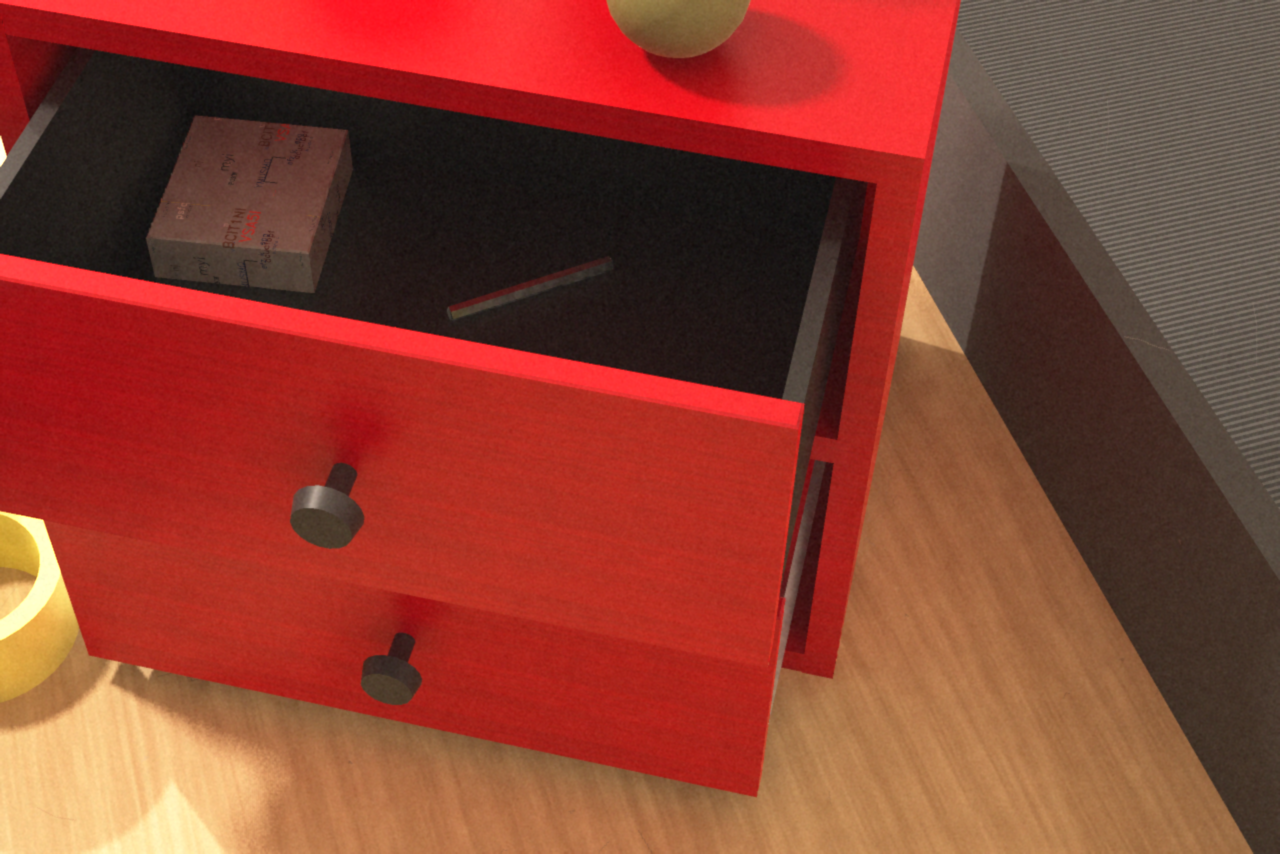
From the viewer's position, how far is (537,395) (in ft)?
2.267

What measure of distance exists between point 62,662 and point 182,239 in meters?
0.244

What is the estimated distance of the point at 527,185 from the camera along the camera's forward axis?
0.960m

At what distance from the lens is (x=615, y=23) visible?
0.782 m

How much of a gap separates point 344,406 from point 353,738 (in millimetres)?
302

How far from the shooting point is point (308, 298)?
90.8 cm

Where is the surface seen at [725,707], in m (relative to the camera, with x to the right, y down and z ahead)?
(0.038, 0.125, 0.885)

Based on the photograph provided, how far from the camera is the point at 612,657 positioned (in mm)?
875

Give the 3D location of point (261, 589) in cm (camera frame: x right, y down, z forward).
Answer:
(-17.1, 7.4, 89.8)

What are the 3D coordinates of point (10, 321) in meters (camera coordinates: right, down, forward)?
(-0.231, -0.039, 0.727)

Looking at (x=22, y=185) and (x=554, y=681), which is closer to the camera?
(x=22, y=185)

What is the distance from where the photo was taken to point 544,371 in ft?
2.252

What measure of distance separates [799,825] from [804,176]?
0.308 meters

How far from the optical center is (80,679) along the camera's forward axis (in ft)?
3.255

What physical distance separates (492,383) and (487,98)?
0.431 feet

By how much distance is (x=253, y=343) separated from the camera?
70.5 centimetres

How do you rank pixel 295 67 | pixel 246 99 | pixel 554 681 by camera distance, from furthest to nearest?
pixel 246 99 > pixel 554 681 > pixel 295 67

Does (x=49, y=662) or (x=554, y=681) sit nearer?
(x=554, y=681)

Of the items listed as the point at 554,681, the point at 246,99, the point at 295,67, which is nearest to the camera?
the point at 295,67

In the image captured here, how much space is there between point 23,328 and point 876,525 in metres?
0.497

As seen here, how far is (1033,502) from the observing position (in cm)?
107.9

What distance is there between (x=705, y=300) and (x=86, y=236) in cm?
27.7

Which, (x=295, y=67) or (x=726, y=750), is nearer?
(x=295, y=67)
